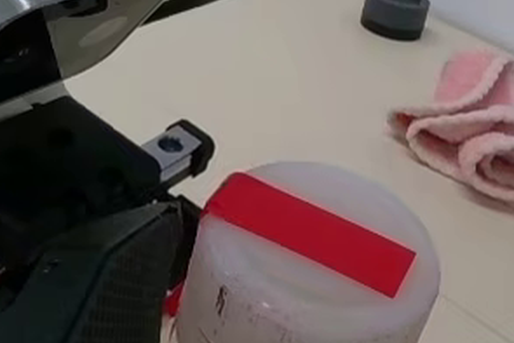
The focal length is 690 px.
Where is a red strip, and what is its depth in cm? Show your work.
Location: (260, 209)
Edges: (218, 189), (404, 275)
Size in pixels = √((404 − 218)² + (275 − 189)²) = 205 px
Real size ≈ 3.3 cm
Distance from the camera = focal length × real size ÷ size in pixels = 690 × 3.3 ÷ 205 = 11.1 cm
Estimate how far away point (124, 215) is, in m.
0.093
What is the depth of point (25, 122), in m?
0.141
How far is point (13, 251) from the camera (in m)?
0.123
